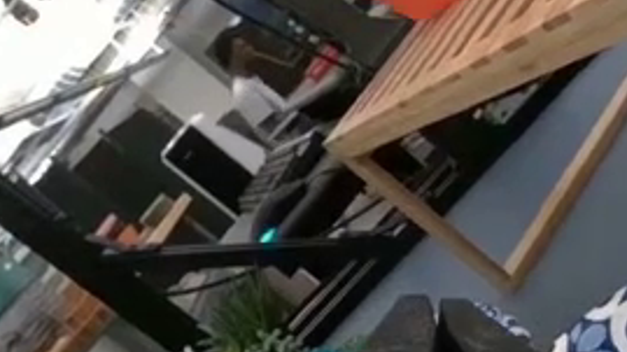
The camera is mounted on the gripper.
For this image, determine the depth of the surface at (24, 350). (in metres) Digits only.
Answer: 2.655
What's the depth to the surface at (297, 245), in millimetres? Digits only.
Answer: 813
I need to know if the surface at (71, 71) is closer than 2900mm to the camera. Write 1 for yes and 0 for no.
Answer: 0
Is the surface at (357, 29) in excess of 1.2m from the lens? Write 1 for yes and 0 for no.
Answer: 0
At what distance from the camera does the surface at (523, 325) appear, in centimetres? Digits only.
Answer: 49.4
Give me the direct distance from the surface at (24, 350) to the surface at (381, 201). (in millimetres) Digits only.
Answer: 2075
